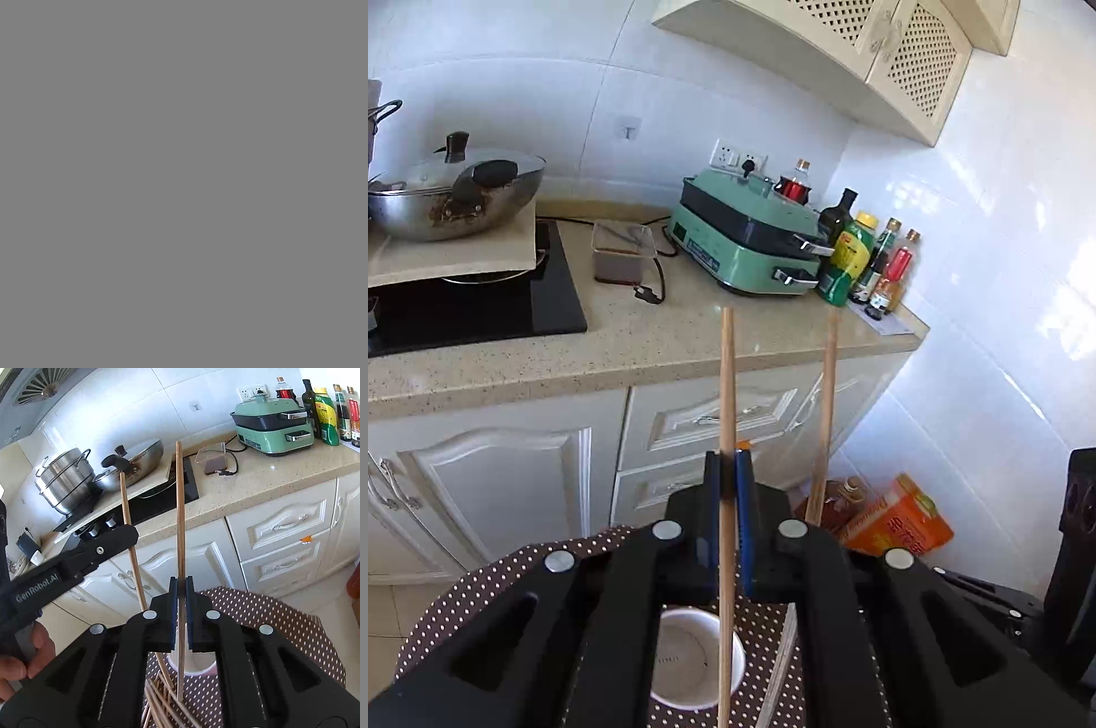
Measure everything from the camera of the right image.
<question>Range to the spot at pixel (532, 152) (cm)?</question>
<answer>57.2 centimeters</answer>
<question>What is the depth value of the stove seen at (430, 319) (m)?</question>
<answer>0.319 meters</answer>
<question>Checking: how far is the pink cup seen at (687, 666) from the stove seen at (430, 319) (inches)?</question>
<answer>19.7 inches</answer>
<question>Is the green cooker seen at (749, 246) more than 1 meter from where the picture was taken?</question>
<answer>no</answer>
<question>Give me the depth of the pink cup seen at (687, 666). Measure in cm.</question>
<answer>22.6 centimeters</answer>
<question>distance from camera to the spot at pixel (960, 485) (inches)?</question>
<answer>30.8 inches</answer>
